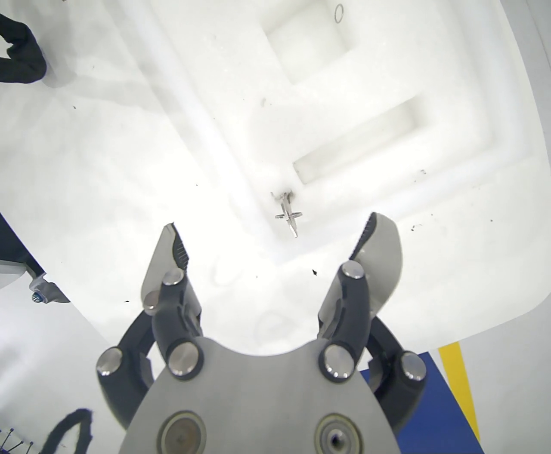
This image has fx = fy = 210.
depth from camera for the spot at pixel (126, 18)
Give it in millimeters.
161 mm
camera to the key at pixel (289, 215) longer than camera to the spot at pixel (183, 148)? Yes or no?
no
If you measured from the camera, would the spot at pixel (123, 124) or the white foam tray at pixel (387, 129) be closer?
the white foam tray at pixel (387, 129)
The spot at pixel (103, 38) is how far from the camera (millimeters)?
169 mm
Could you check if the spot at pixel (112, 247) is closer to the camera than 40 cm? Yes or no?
yes
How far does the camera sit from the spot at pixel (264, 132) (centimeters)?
15 cm
